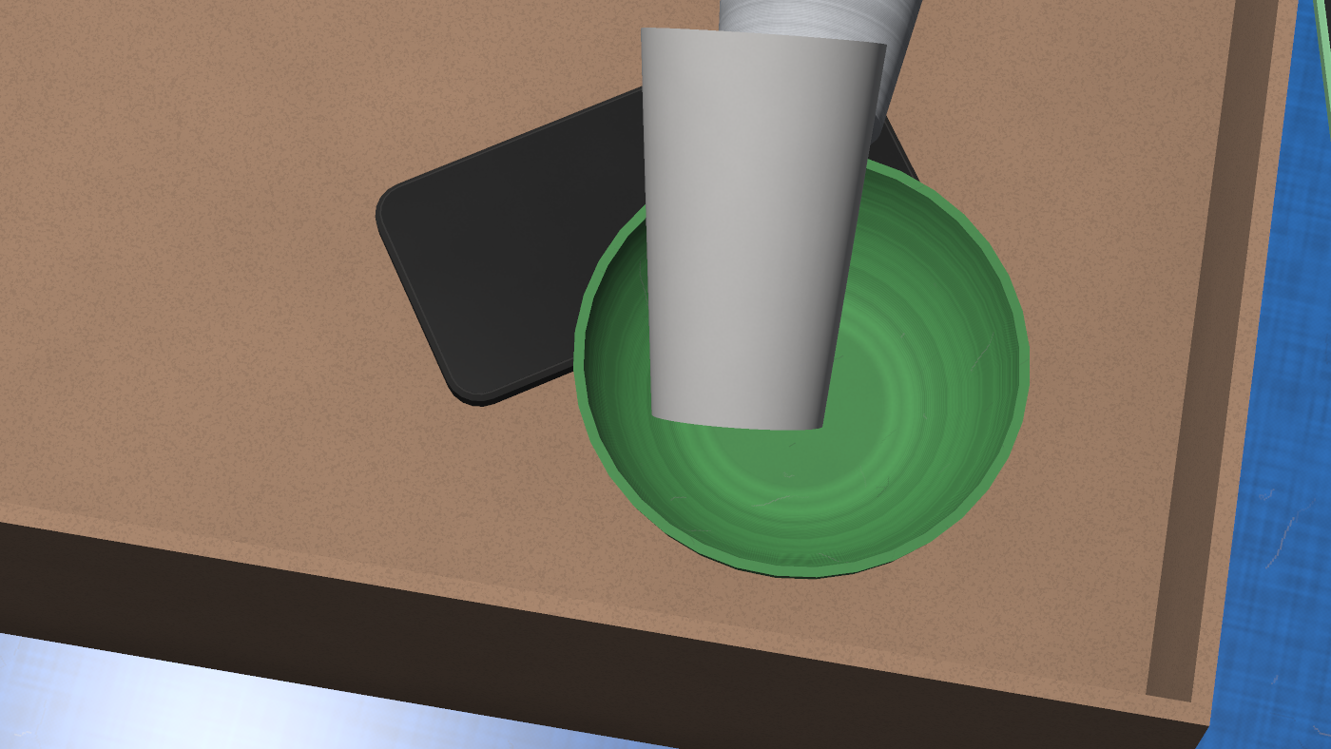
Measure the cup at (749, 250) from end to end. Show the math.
Actual size ≈ 11.0 cm
Endpoints: (737, 428), (764, 33)
Size in the image = √((764 − 737)² + (428 − 33)²) = 396 px
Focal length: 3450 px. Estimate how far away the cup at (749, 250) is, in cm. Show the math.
Depth = focal length × actual size ÷ size in the image = 3450 × 11.0 ÷ 396 = 95.8 cm
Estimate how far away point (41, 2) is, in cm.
108.6
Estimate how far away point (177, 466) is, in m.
1.034
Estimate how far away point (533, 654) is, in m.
0.937
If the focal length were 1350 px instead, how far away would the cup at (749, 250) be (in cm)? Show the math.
Depth = focal length × actual size ÷ size in the image = 1350 × 11.0 ÷ 396 = 37.5 cm
